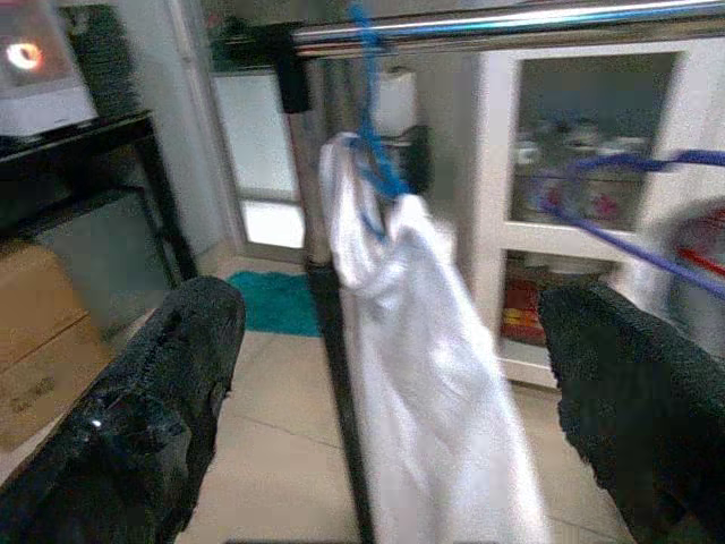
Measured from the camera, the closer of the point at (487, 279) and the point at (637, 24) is the point at (637, 24).
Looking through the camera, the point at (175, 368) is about 2.8 inches away.
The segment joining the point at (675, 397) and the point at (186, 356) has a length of 2.9 inches.
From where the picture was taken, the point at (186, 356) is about 2.9 inches away.
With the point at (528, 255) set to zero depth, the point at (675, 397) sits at -38.4 inches.
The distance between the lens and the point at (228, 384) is 3.7 inches.
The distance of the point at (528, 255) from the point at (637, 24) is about 34.0 inches.
